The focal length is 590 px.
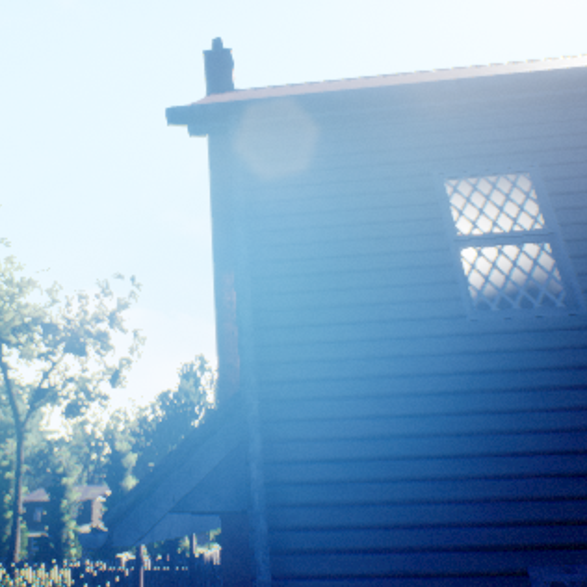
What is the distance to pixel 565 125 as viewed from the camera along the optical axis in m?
6.56

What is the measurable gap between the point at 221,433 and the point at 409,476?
1.59 m

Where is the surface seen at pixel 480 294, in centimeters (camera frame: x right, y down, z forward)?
(356, -10, 1265)

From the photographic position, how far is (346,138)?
6.46 metres

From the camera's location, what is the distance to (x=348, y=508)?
5312 millimetres

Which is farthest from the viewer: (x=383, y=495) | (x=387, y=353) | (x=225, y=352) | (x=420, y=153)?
(x=225, y=352)

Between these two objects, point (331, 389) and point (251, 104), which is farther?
point (251, 104)

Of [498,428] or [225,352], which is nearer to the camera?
[498,428]

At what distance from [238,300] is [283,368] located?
0.77m

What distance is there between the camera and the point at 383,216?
6.17 metres

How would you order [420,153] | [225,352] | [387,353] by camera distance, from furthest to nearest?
[225,352], [420,153], [387,353]

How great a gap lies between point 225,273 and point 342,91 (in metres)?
5.30

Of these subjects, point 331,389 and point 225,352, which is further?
point 225,352

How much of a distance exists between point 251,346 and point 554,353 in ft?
8.61

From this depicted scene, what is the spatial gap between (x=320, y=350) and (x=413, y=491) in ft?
4.36

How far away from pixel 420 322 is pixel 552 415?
1.24 meters

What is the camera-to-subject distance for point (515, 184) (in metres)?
8.29

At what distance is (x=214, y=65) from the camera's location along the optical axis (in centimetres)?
1235

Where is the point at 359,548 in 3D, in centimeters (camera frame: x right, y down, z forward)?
(46, 197, 522)

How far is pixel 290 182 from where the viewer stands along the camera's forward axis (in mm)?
6268

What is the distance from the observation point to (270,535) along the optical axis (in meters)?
5.21

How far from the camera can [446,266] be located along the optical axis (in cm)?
601

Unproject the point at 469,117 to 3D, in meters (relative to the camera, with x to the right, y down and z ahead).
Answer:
(1.84, -1.92, 6.57)
